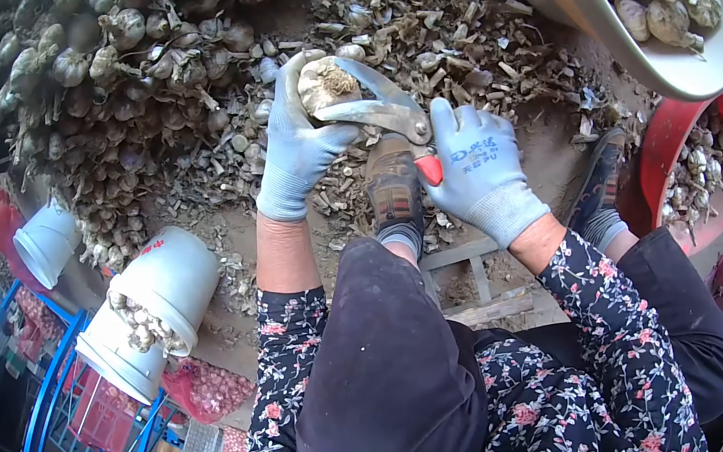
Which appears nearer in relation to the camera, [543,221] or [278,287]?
[543,221]

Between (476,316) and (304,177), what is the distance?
34.9 centimetres

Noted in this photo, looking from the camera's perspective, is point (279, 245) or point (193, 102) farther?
point (193, 102)

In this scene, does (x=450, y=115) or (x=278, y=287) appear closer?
(x=450, y=115)

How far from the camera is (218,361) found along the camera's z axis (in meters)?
1.146

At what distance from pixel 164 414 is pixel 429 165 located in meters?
4.087

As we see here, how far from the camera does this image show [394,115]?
0.859 ft

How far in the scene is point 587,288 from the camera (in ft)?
0.728

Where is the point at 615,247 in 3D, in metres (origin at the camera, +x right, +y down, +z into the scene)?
(0.417, 0.036, 0.369)

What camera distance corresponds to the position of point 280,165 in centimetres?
25.7

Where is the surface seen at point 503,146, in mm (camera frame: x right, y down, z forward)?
(133, -76, 257)

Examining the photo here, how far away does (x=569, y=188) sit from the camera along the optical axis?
0.468 meters

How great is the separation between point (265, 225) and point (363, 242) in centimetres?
10.5

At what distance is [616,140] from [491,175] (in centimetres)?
33.8

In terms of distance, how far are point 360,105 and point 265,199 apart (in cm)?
12.3

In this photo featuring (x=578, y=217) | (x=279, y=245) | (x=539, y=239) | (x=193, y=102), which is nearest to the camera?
(x=539, y=239)

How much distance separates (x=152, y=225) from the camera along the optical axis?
677 millimetres

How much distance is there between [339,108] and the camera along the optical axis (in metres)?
0.242

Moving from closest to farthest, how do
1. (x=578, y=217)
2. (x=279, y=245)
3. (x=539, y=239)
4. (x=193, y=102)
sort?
(x=539, y=239)
(x=279, y=245)
(x=193, y=102)
(x=578, y=217)

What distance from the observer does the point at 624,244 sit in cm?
34.8

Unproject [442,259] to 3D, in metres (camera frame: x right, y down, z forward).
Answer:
(0.160, 0.067, 0.581)

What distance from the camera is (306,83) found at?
0.235 m

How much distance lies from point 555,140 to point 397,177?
283 millimetres
